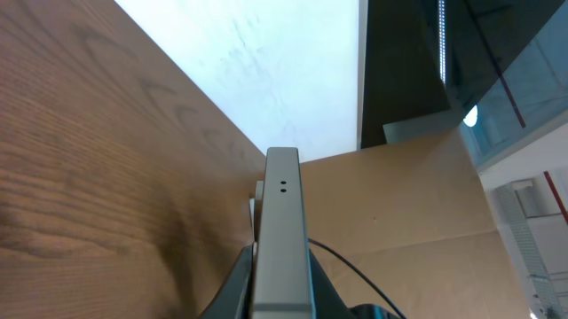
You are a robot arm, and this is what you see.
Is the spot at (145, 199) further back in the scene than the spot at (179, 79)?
Nope.

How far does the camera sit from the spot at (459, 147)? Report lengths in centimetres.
~110.7 cm.

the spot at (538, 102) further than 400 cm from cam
Nope.

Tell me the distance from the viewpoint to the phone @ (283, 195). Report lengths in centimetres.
~10.2 cm.

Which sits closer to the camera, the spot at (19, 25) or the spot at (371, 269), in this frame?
The spot at (19, 25).

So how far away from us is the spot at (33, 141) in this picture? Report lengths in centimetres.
~25.6 cm.

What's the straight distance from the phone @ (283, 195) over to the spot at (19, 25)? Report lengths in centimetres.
~32.9 cm.

